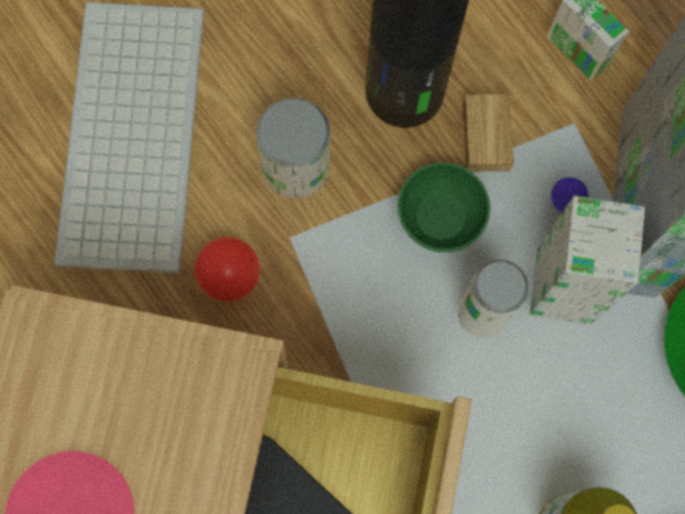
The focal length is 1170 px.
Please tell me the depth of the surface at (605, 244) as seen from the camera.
1.04 meters
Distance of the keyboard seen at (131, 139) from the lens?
1.25 meters
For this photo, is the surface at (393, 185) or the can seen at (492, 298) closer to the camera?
The can seen at (492, 298)
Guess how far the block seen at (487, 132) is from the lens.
1.24 meters
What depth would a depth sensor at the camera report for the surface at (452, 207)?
1.25 meters
